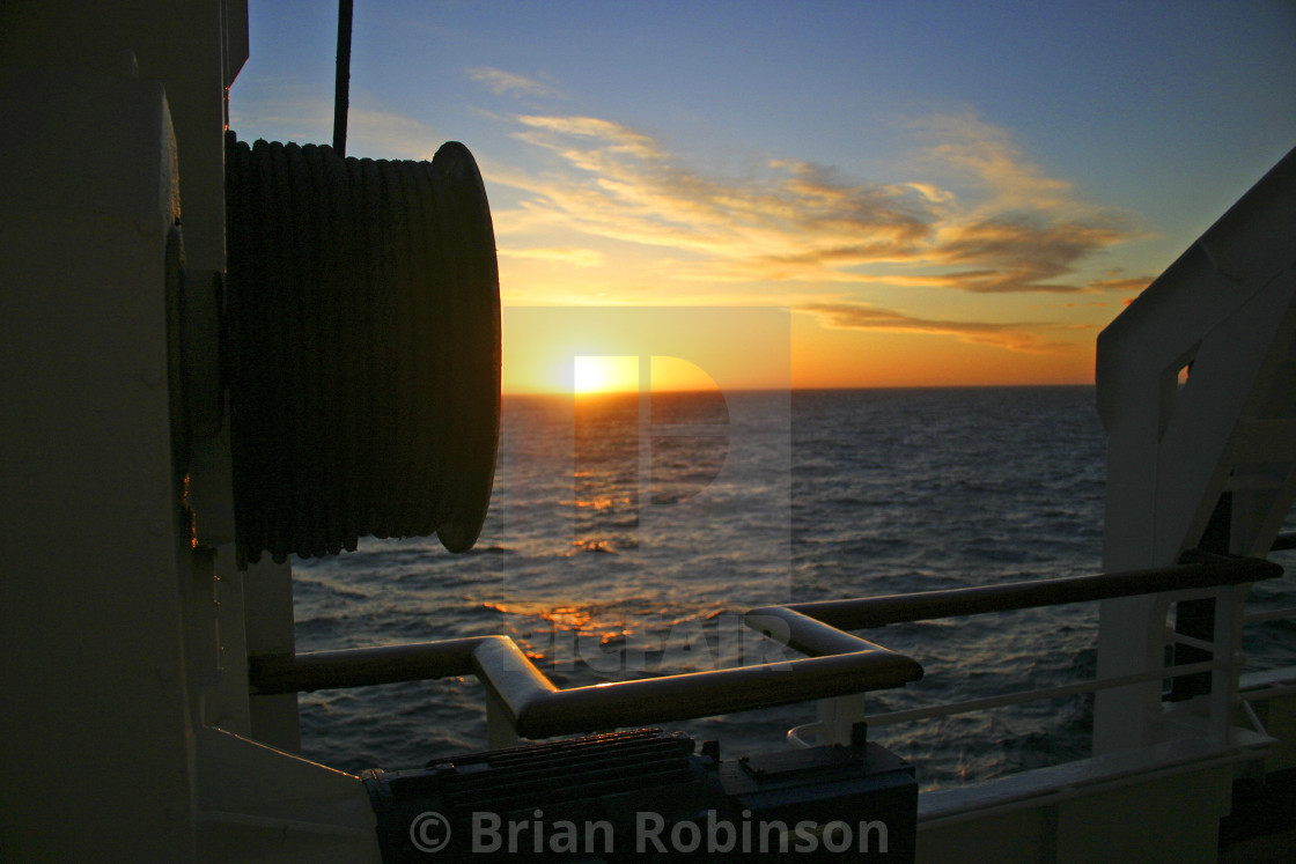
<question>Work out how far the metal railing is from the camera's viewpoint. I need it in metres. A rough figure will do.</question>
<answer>2.5 metres.</answer>
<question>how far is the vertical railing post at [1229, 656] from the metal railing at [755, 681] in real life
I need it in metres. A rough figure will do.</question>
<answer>2.6 metres.</answer>
